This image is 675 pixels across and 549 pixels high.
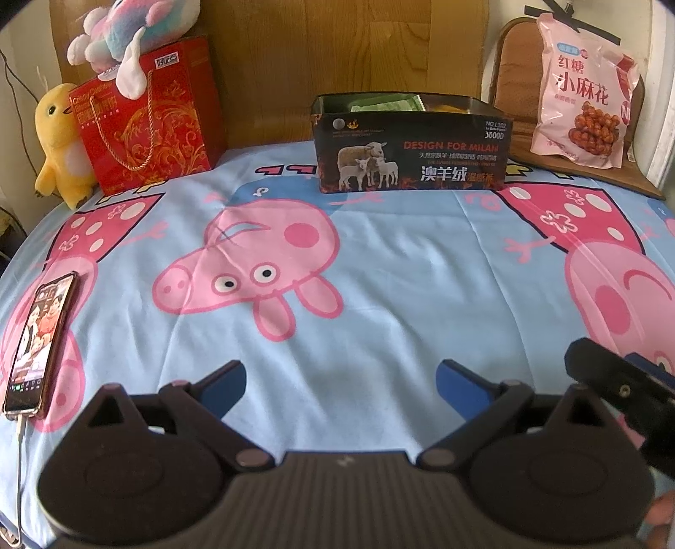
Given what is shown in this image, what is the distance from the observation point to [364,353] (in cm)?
18.0

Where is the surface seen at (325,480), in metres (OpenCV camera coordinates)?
(-0.004, 0.036, 0.052)

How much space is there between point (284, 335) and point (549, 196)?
32.1cm

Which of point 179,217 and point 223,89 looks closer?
point 179,217

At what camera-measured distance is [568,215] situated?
0.881 feet

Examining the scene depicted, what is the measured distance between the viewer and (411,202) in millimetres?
284

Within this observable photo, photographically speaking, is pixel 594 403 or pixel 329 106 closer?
pixel 594 403

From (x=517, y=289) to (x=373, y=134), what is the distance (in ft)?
0.595

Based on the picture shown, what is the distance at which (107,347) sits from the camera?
0.186 metres

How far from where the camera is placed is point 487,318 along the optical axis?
0.626 ft

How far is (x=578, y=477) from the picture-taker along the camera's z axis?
0.042 m

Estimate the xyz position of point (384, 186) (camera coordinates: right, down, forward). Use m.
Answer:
(0.039, -0.104, 0.299)

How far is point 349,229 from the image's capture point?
0.260m

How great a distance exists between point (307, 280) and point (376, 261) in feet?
0.175

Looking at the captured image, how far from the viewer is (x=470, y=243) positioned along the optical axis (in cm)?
24.0

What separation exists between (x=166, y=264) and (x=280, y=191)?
0.460 feet

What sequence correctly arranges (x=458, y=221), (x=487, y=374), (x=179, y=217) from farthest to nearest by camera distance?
(x=179, y=217) > (x=458, y=221) > (x=487, y=374)

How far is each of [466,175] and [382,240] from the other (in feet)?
0.425

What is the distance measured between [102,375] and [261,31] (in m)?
0.464

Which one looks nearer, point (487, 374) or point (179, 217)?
point (487, 374)

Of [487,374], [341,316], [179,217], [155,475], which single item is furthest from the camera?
[179,217]

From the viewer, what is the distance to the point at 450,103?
0.333 meters

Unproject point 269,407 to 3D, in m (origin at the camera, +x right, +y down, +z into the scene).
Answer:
(-0.041, 0.063, 0.159)
